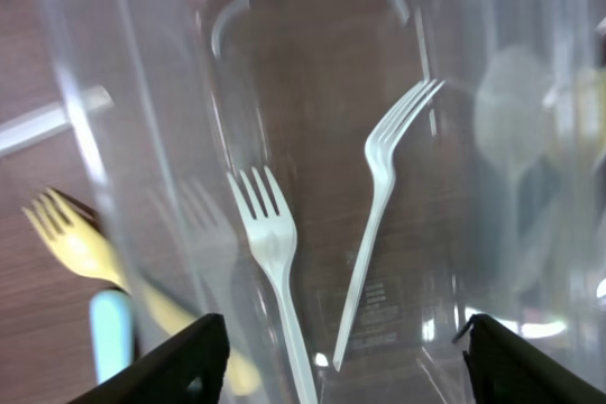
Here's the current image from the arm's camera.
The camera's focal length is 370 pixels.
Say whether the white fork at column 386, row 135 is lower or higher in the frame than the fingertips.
higher
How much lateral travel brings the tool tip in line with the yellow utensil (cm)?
15 centimeters left
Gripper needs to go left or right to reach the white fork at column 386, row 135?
right
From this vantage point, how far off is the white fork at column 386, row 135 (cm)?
20 centimeters
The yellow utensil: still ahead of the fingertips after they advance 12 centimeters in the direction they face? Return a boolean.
false
